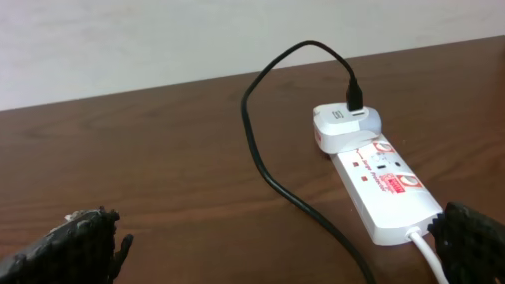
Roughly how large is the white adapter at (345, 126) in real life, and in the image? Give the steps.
Physical size ≈ 7.0 cm
Endpoints: (315, 130), (381, 123)
Apparent size = sqrt((381 - 315)^2 + (130 - 123)^2) = 66 px
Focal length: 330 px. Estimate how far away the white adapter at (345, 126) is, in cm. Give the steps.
Depth = focal length * physical size / apparent size = 330 * 7.0 / 66 = 35.0 cm
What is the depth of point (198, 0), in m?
0.545
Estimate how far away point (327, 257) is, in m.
0.268
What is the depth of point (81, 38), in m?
0.547
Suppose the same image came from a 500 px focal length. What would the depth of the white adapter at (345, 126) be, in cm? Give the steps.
Depth = focal length * physical size / apparent size = 500 * 7.0 / 66 = 53.0 cm
